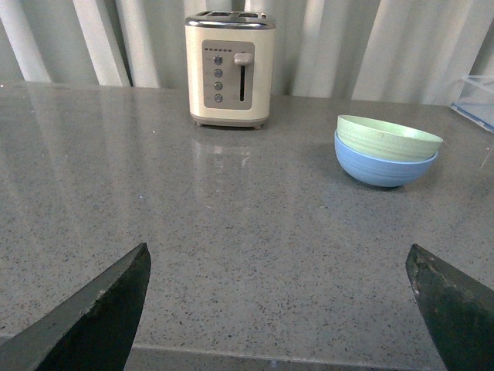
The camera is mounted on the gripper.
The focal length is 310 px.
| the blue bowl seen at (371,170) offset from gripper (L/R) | Right: 0.15 m. |
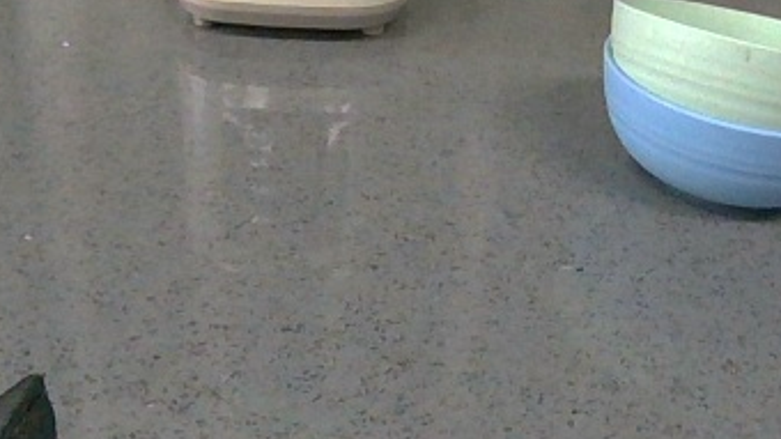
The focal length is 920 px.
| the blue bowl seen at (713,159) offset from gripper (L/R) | Right: 0.15 m. |
